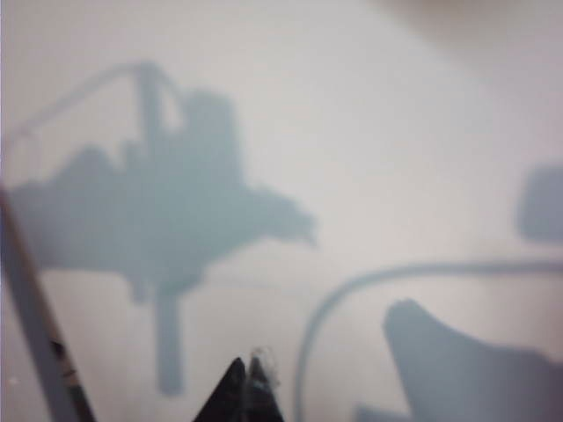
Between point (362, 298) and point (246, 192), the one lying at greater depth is point (246, 192).
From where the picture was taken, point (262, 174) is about 0.19 metres away.
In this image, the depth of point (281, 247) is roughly 0.18 metres.
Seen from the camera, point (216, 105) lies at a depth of 0.20 metres.
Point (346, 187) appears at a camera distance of 0.17 metres.
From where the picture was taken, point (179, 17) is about 0.21 metres away.
